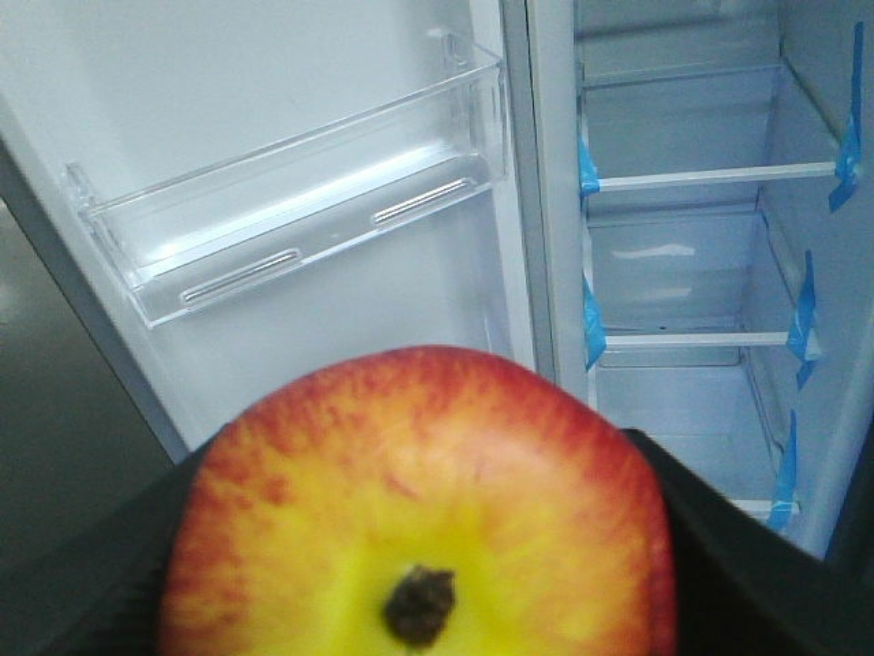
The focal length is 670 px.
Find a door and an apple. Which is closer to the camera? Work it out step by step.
Door: at (275, 82), depth: about 44.2 cm
Apple: at (417, 479), depth: about 8.0 cm
Compare the depths: 8.0 < 44.2
Closer to the camera: apple
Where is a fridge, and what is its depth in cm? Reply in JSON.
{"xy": [683, 274], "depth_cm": 121.4}
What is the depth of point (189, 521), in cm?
8.4
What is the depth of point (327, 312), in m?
0.559
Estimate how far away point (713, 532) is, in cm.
8.3
